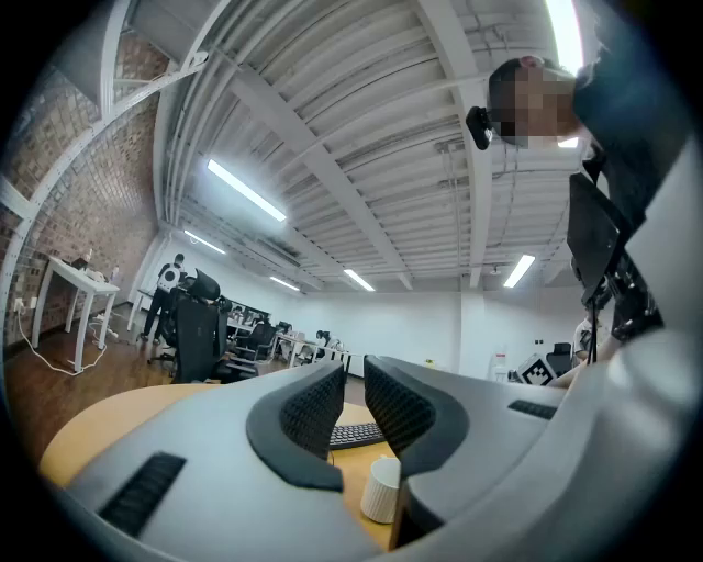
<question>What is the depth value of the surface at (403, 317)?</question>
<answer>About 4.00 meters</answer>
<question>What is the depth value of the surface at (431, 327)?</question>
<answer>About 3.66 meters</answer>
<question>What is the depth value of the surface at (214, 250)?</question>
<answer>About 3.70 meters</answer>
